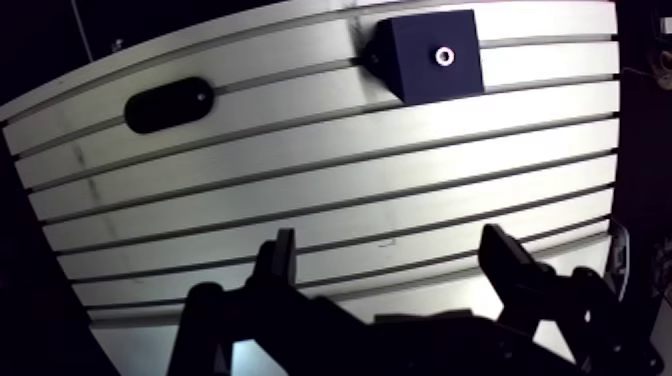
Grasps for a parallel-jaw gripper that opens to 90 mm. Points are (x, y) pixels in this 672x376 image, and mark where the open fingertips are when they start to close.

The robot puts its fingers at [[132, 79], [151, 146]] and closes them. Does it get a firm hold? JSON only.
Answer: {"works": true}

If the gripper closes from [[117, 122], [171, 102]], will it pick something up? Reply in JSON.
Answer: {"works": false, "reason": "finger_hits_object"}

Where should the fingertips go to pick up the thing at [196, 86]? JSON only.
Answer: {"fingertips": [[131, 86], [163, 139]]}

